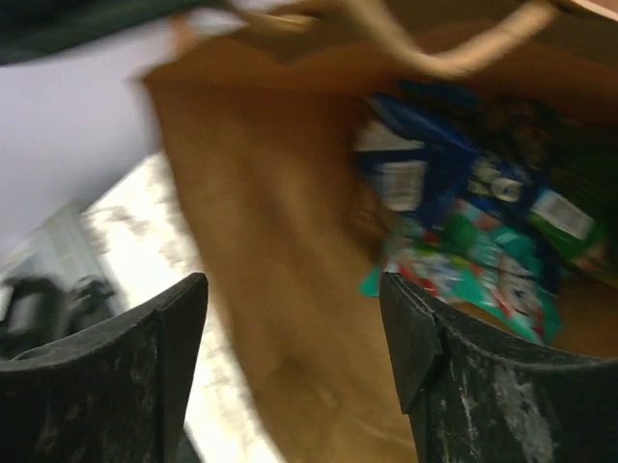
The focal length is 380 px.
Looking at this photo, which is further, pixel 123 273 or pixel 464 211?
pixel 123 273

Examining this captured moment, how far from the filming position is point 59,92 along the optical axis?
53.0 cm

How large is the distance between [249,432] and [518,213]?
314 millimetres

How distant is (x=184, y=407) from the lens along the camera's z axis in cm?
11.6

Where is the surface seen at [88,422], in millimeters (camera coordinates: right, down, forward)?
(-39, 33, 66)

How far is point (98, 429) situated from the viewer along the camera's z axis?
69mm

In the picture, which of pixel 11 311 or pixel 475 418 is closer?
pixel 475 418

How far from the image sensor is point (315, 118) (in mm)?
284

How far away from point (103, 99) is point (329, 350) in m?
0.526

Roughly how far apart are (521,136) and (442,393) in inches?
10.05

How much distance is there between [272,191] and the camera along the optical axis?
0.258m

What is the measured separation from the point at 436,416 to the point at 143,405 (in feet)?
0.220

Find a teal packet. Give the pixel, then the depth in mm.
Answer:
[483, 275], 291 mm

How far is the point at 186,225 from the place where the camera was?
8.01 inches

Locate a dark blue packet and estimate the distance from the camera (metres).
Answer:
(435, 164), 0.276 metres

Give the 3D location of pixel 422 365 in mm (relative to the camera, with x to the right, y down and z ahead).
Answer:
(28, 33, 95)

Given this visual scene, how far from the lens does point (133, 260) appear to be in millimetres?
530

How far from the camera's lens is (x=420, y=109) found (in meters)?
0.273

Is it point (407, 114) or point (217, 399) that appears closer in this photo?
point (407, 114)
